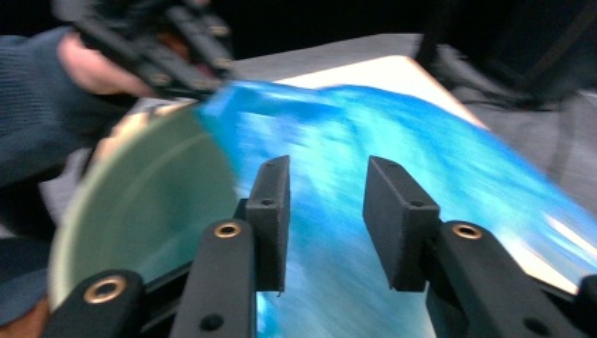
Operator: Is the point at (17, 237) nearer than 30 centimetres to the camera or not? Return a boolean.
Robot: False
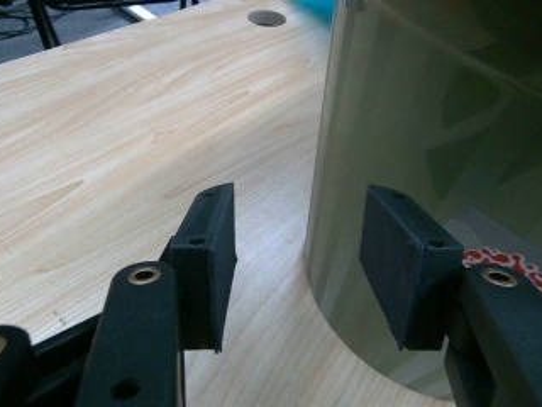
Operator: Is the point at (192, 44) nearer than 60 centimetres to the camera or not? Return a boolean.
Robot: True
